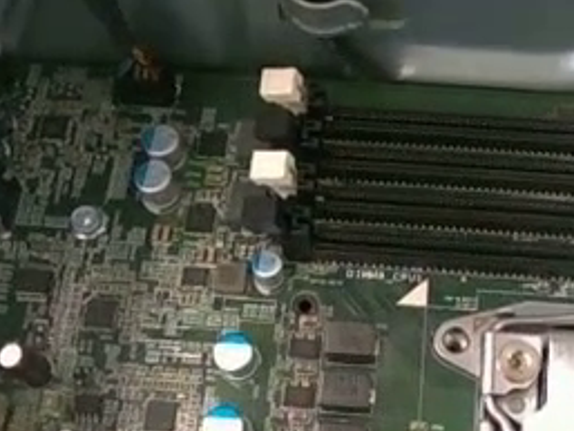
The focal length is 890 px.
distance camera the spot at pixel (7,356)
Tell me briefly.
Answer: The camera is 17.8 centimeters from the spot at pixel (7,356).
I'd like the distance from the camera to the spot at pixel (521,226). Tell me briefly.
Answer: The camera is 18.9 centimeters from the spot at pixel (521,226).
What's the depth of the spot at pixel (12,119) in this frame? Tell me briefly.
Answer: Around 21.4 centimeters.
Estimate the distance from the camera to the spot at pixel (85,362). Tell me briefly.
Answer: Somewhere near 18.8 centimeters.
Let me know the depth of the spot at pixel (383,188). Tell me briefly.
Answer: About 19.7 centimeters from the camera.
